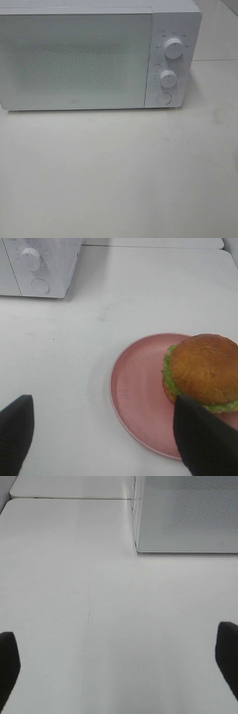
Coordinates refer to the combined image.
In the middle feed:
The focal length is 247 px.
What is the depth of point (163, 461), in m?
0.328
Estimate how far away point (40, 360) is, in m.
0.438
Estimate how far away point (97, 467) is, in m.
0.324
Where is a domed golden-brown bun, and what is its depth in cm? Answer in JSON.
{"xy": [209, 368], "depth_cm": 30.2}
